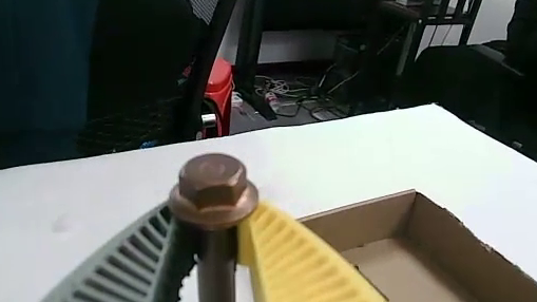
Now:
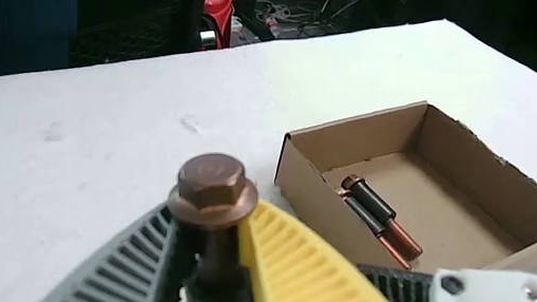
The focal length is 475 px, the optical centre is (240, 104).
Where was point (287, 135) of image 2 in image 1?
hidden
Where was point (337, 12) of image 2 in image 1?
[334, 87]
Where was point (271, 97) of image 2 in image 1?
[269, 184]
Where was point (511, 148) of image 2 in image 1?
[500, 232]
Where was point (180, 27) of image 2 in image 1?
[183, 112]
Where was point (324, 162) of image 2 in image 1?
hidden
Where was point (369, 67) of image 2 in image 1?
[362, 152]
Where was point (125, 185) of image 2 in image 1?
hidden
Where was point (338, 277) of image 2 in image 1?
on the gripper
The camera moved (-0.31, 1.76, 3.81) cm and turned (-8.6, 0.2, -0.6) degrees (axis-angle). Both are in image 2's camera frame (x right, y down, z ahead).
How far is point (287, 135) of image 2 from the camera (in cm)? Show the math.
In image 1: hidden, so can't triangulate
Depth ≈ 40.8 cm
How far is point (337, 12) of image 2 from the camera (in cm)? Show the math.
In image 1: (334, 87)
Lens distortion: small
Without the rotation = (334, 87) rotated by (8.6, -0.2, 0.6) degrees = (334, 16)
Disparity in y = 16 − 12 = 4 px, too small to triangulate
Depth ≈ 242.4 cm
